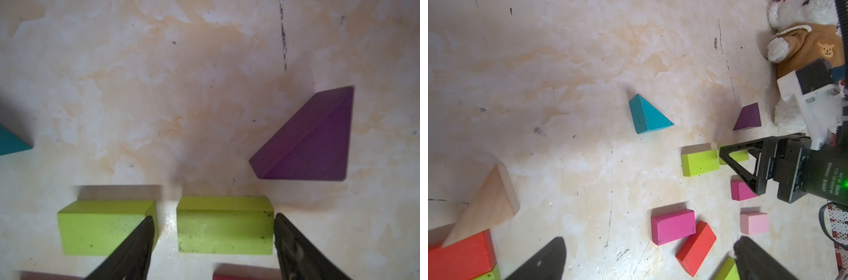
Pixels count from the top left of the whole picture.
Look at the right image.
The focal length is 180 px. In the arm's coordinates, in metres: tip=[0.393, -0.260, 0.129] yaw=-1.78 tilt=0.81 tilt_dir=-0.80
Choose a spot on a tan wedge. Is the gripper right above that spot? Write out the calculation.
Tan wedge: pixel (488, 204)
Where the gripper would land: (597, 214)
Error right in the picture ≈ -0.088 m
Error up in the picture ≈ 0.018 m
Picture right, in the arm's axes = (cos(yaw), sin(yaw)) = (cos(-1.78), sin(-1.78)) = (-0.208, -0.978)
Picture up, in the arm's axes = (-sin(yaw), cos(yaw)) = (0.978, -0.208)
Move = error right · picture right + error up · picture up = -0.088 · (-0.208, -0.978) + 0.018 · (0.978, -0.208) = (0.036, 0.082) m
New position = tip + move = (0.393, -0.260) + (0.036, 0.082) = (0.429, -0.178) m
Distance to move = √(0.036² + 0.082²) = 0.090 m
Lined up (within 0.02 m)? 0.090 ≥ 0.02, so no
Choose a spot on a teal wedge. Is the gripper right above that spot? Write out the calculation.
Teal wedge: pixel (647, 116)
Where the gripper would land: (597, 214)
Error right in the picture ≈ 0.042 m
Error up in the picture ≈ 0.100 m
Picture right, in the arm's axes = (cos(yaw), sin(yaw)) = (cos(-1.78), sin(-1.78)) = (-0.208, -0.978)
Picture up, in the arm's axes = (-sin(yaw), cos(yaw)) = (0.978, -0.208)
Move = error right · picture right + error up · picture up = 0.042 · (-0.208, -0.978) + 0.100 · (0.978, -0.208) = (0.089, -0.062) m
New position = tip + move = (0.393, -0.260) + (0.089, -0.062) = (0.482, -0.322) m
Distance to move = √(0.089² + (-0.062)²) = 0.108 m
Lined up (within 0.02 m)? 0.108 ≥ 0.02, so no
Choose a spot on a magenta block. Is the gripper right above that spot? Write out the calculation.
Magenta block: pixel (741, 192)
Where the gripper would land: (597, 214)
Error right in the picture ≈ 0.228 m
Error up in the picture ≈ 0.015 m
Picture right, in the arm's axes = (cos(yaw), sin(yaw)) = (cos(-1.78), sin(-1.78)) = (-0.208, -0.978)
Picture up, in the arm's axes = (-sin(yaw), cos(yaw)) = (0.978, -0.208)
Move = error right · picture right + error up · picture up = 0.228 · (-0.208, -0.978) + 0.015 · (0.978, -0.208) = (-0.033, -0.226) m
New position = tip + move = (0.393, -0.260) + (-0.033, -0.226) = (0.360, -0.486) m
Distance to move = √((-0.033)² + (-0.226)²) = 0.228 m
Lined up (within 0.02 m)? 0.228 ≥ 0.02, so no
